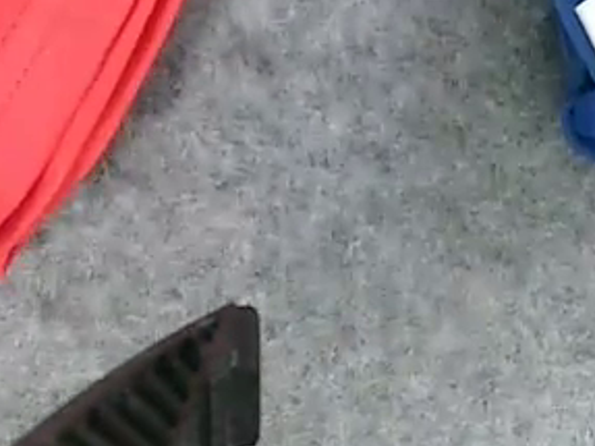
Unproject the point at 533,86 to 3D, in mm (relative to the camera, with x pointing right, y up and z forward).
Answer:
(56, 32, 218)

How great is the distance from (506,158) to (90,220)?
0.319ft

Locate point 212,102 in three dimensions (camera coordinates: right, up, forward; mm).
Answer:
(-19, 27, 206)

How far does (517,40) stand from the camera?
0.707 feet

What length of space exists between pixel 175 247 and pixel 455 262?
66mm

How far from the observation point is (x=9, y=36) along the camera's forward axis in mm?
188

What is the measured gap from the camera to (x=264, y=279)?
0.705ft

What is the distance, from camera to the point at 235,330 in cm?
12.6

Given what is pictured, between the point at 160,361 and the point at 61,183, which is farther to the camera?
the point at 61,183

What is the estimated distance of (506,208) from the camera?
0.222m

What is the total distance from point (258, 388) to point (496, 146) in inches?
4.44

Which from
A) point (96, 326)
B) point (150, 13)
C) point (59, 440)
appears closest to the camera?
point (59, 440)

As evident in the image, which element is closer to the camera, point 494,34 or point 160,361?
point 160,361

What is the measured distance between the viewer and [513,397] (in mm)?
231

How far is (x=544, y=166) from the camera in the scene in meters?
0.222

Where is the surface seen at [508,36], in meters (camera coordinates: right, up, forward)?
(0.049, 0.044, 0.215)

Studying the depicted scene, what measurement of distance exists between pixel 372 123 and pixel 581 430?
9.5cm

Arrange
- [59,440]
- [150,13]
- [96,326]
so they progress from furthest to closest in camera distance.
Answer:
[96,326] → [150,13] → [59,440]

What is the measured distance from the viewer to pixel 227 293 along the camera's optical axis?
0.702ft

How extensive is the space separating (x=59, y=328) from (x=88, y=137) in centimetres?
4.7

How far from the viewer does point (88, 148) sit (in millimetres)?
188

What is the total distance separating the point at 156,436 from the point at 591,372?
15.8 centimetres

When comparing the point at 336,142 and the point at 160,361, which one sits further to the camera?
the point at 336,142
